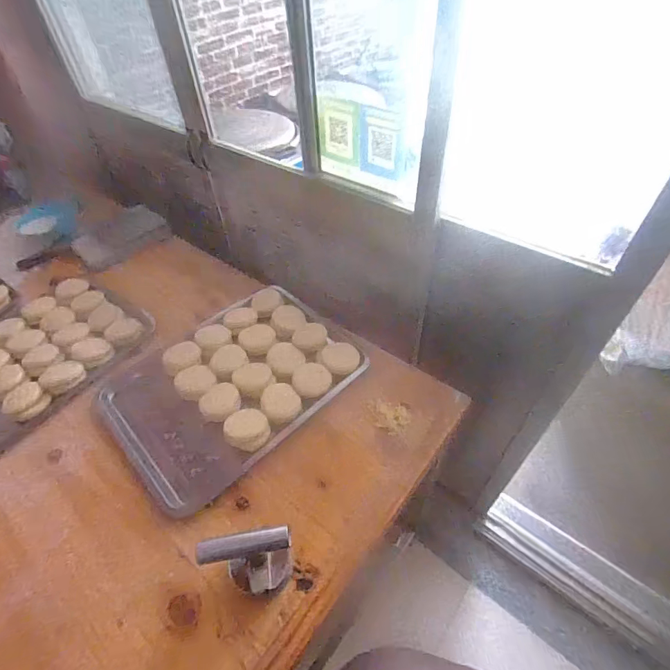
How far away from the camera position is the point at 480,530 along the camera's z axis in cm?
122.8

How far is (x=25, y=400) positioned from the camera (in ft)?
2.340

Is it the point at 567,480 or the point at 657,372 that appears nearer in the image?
the point at 567,480

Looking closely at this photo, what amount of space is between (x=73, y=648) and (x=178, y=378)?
1.282 feet

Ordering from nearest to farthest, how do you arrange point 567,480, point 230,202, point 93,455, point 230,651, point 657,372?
point 230,651 → point 93,455 → point 230,202 → point 567,480 → point 657,372

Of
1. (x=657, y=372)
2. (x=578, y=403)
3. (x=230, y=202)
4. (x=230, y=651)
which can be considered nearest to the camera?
(x=230, y=651)

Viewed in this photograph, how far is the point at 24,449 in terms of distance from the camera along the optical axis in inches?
25.72

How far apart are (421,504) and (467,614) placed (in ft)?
1.036

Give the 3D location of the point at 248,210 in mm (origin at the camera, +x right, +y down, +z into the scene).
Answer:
(-230, -328, 1044)

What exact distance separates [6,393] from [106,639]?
0.486 metres

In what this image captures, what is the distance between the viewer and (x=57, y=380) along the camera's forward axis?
0.747 m

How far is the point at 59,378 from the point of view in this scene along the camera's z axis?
0.750 m

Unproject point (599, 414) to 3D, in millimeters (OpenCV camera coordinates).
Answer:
(1239, 375, 1854)

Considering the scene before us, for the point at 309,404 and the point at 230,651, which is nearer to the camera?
the point at 230,651

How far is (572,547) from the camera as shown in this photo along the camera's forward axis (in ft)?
3.997

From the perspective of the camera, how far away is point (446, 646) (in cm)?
112.7

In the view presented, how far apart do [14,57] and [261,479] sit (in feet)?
4.869

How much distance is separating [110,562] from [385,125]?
798 millimetres

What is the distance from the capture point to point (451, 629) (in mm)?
1147

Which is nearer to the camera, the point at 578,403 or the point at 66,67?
the point at 66,67

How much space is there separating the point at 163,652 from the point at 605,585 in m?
1.228

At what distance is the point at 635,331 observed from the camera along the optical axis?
1.650m

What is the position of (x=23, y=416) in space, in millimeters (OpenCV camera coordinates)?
(-544, 142, 689)
